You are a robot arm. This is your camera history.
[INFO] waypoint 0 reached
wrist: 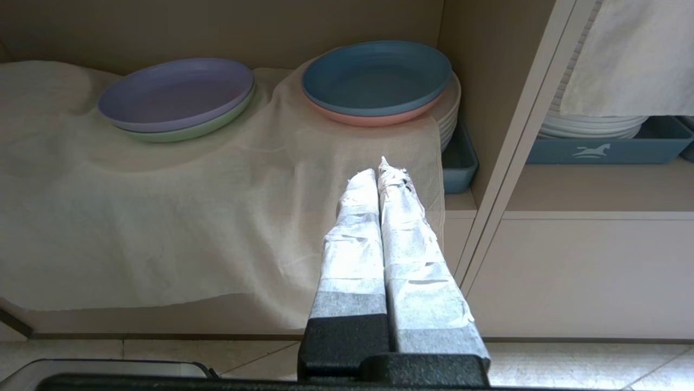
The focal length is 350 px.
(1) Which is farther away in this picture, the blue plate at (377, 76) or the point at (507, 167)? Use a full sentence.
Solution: Of the blue plate at (377, 76) and the point at (507, 167), the camera is farther from the blue plate at (377, 76).
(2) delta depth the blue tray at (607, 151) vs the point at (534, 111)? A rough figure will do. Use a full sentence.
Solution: Along the viewing axis, the blue tray at (607, 151) lies beyond the point at (534, 111) by 0.15 m.
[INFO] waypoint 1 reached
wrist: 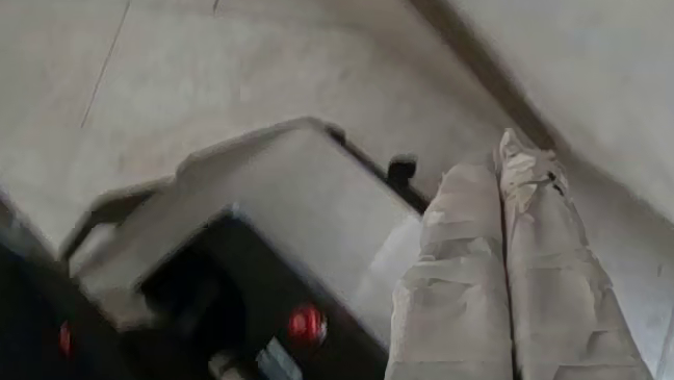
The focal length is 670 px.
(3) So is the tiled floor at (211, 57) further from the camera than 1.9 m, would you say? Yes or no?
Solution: no
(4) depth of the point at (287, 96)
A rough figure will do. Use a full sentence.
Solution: The depth of the point at (287, 96) is 0.96 m.
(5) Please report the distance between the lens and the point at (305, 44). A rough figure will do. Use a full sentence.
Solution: The camera is separated from the point at (305, 44) by 0.96 m.
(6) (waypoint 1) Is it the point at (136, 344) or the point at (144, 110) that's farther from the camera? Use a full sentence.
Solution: Of the point at (136, 344) and the point at (144, 110), the camera is farther from the point at (144, 110).
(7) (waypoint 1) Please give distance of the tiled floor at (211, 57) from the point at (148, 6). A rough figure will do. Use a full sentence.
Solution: The point at (148, 6) lies at a distance from the tiled floor at (211, 57) of about 0.19 m.
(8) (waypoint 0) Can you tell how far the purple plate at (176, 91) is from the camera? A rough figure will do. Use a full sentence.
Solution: The range from the camera to the purple plate at (176, 91) is 0.50 m.
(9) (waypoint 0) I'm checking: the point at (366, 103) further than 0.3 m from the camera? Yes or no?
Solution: yes
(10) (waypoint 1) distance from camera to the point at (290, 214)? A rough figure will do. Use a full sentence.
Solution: The estimated depth of the point at (290, 214) from the camera is 0.58 m.
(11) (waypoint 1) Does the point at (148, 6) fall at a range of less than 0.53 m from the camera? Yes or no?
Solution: no
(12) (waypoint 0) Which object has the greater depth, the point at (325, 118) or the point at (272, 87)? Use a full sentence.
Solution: Of the point at (325, 118) and the point at (272, 87), the one with the larger depth is the point at (272, 87).
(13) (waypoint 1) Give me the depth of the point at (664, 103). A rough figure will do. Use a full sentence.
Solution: The scene depth at the point at (664, 103) is 0.22 m.
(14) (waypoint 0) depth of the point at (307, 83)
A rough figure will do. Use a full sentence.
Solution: The point at (307, 83) has a depth from the camera of 0.46 m.
